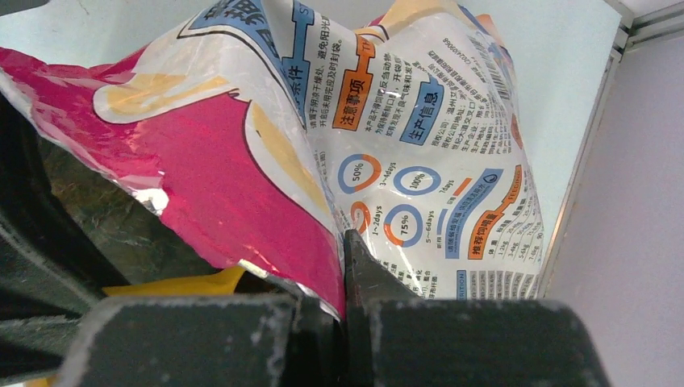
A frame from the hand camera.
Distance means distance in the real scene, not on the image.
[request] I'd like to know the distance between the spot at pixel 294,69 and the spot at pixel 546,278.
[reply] 47.2 cm
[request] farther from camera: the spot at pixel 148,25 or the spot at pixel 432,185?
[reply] the spot at pixel 148,25
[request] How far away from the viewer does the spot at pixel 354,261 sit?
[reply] 10.4 cm
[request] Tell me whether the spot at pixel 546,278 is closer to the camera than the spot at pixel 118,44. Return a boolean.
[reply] false
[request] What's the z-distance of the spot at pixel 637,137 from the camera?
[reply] 45.3 cm
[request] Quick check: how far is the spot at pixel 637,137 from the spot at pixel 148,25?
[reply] 57.4 cm
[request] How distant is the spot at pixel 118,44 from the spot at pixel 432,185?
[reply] 25.9 cm
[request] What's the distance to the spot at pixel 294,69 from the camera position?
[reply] 16.3 cm
